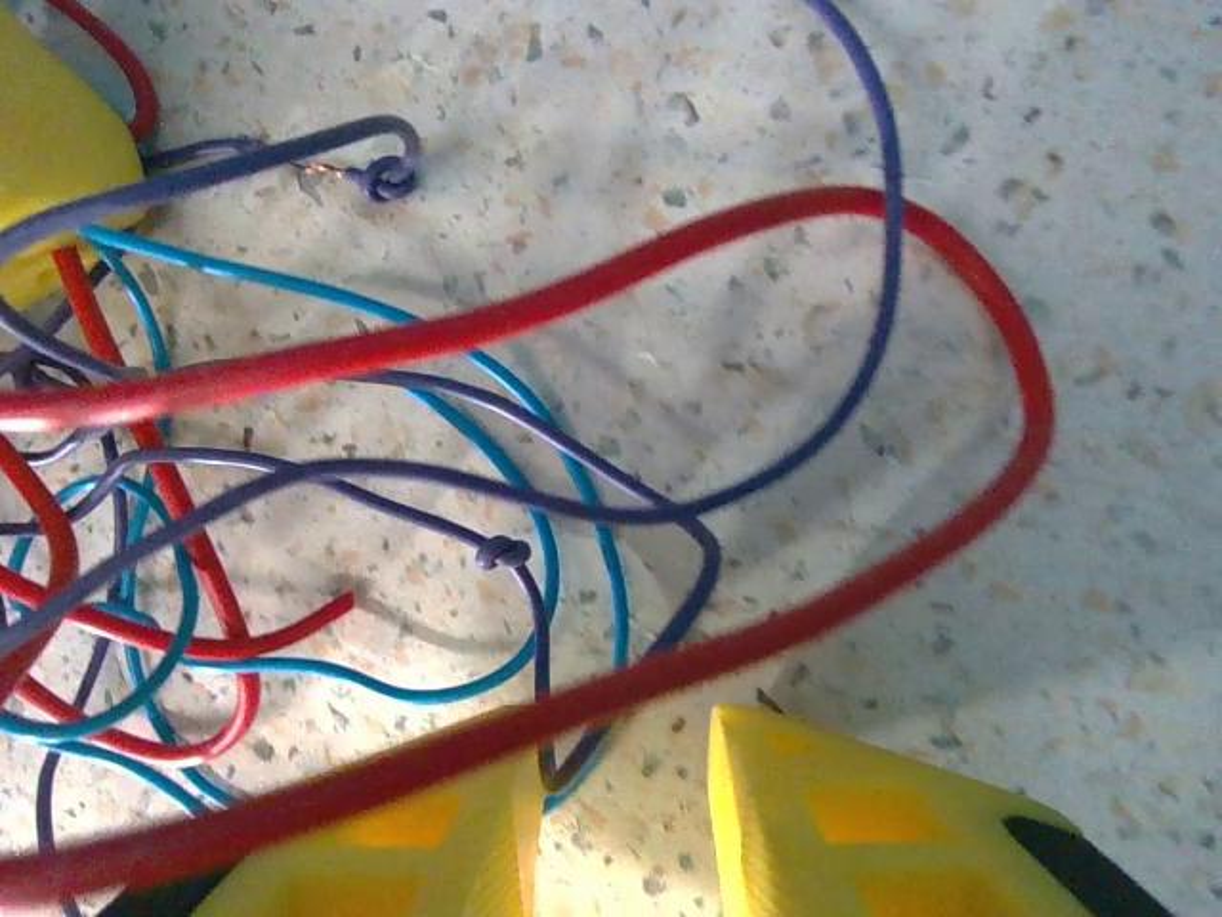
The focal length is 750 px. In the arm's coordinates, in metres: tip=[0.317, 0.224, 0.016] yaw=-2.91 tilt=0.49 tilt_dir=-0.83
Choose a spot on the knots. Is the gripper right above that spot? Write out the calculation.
Knots: pixel (499, 554)
Where the gripper would land: (635, 727)
Offset right in the image ≈ -0.017 m
Offset up in the image ≈ 0.023 m
Image right, in the arm's axes = (cos(yaw), sin(yaw)) = (cos(-2.91), sin(-2.91)) = (-0.973, -0.230)
Image up, in the arm's axes = (-sin(yaw), cos(yaw)) = (0.230, -0.973)
Move = offset right × image right + offset up × image up = -0.017 × (-0.973, -0.230) + 0.023 × (0.230, -0.973) = (0.022, -0.018) m
New position = tip + move = (0.317, 0.224) + (0.022, -0.018) = (0.339, 0.206) m
Length of the move = √(0.022² + (-0.018)²) = 0.028 m
Lined up (within 0.02 m)? 0.028 ≥ 0.02, so no
